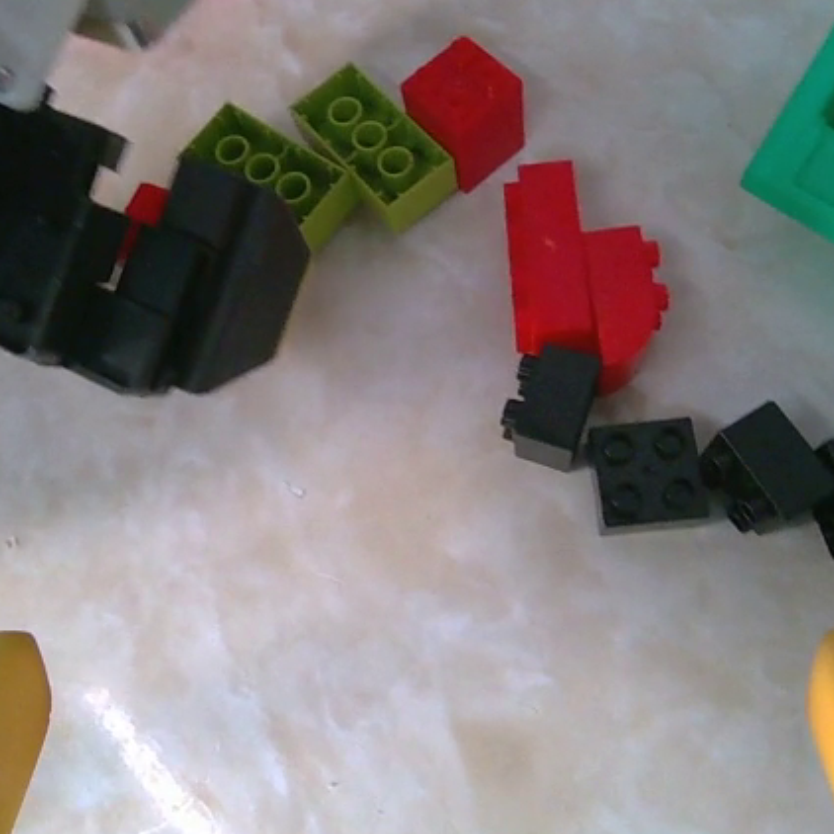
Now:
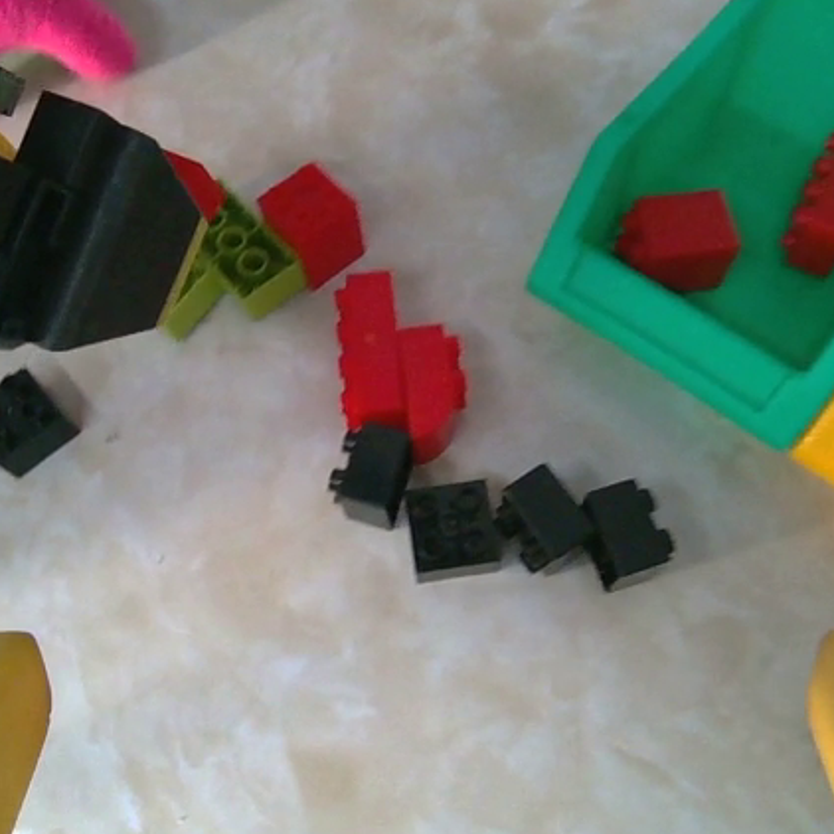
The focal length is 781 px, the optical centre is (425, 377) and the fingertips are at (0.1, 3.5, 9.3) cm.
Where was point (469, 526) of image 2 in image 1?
[672, 474]
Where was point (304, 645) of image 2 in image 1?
[467, 600]
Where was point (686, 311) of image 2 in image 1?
out of view
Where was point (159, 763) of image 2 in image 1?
[305, 722]
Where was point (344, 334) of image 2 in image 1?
[516, 239]
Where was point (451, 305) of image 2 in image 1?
[638, 205]
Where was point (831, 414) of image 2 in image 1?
out of view
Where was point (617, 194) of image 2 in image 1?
out of view
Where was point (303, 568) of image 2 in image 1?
[464, 511]
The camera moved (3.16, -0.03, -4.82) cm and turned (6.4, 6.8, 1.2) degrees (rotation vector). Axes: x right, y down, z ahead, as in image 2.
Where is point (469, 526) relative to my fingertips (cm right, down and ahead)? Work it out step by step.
Same point in image 1: (672, 474)
Lens distortion: small
Corrected for the turn = (672, 474) rotated by (-6.4, -6.8, -1.2) degrees = (580, 556)
Parallax in x = 580 - 469 = 111 px
Pixels from centre = 580 - 425 = 155 px
Depth = (focal length × move right - pixels from centre × move ahead) / parallax = (781 × 3.16 - 155 × (-4.82)) / 111 = (2467.96 - (-747.1)) / 111 = 3215.06 / 111 = 29.0 cm
Right of the camera = (x - centre x) × depth / focal length = (469 - 425) × 29.0 / 781 = 1.6 cm
Down from the camera = (y - centre y) × depth / focal length = (526 - 377) × 29.0 / 781 = 5.5 cm
Offset = (right, down, depth) - fingertips = (1.6, 5.5, 29.0) - (0.1, 3.5, 9.3) = (1.5, 2.0, 19.7) cm
Between the fingers? no
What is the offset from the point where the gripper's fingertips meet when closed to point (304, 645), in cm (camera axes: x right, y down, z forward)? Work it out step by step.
Same point in image 1: (467, 600)
Lens distortion: small
Corrected for the turn = (467, 600) rotated by (-6.4, -6.8, -1.2) degrees = (380, 698)
Parallax in x = 380 - 304 = 76 px
Pixels from centre = 380 - 425 = -45 px
Depth = (focal length × move right - pixels from centre × move ahead) / parallax = (781 × 3.16 - (-45) × (-4.82)) / 76 = (2467.96 - 216.9) / 76 = 2251.06 / 76 = 29.6 cm
Right of the camera = (x - centre x) × depth / focal length = (304 - 425) × 29.6 / 781 = -4.6 cm
Down from the camera = (y - centre y) × depth / focal length = (645 - 377) × 29.6 / 781 = 10.2 cm
Offset = (right, down, depth) - fingertips = (-4.6, 10.2, 29.6) - (0.1, 3.5, 9.3) = (-4.7, 6.7, 20.3) cm
Between the fingers? no
